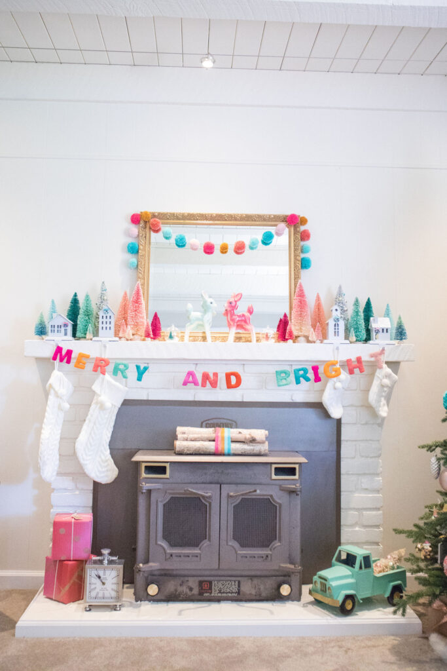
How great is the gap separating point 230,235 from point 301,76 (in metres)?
1.21

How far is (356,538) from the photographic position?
3008 millimetres

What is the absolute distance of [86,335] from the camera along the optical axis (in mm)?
3020

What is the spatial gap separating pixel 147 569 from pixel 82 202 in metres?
2.26

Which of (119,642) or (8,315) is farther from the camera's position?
(8,315)

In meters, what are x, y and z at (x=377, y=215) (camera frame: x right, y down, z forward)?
(1.03, -0.80, 3.31)

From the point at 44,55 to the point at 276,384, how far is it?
103 inches

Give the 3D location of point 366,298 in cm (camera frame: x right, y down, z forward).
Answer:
(94, -24, 325)

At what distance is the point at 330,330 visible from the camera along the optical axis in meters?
3.03

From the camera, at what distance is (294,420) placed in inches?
119

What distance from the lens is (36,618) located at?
2455mm

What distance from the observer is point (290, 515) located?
2713 millimetres

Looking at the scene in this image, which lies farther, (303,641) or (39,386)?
(39,386)

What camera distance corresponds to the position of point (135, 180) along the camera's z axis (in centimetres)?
326

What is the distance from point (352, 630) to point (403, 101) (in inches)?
128

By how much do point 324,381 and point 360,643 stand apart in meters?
1.39

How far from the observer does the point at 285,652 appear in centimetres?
233

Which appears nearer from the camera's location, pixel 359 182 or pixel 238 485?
pixel 238 485

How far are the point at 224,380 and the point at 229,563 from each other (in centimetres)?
104

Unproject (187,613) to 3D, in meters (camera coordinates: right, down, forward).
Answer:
(-0.18, 1.42, 2.54)

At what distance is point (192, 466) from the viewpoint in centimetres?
272
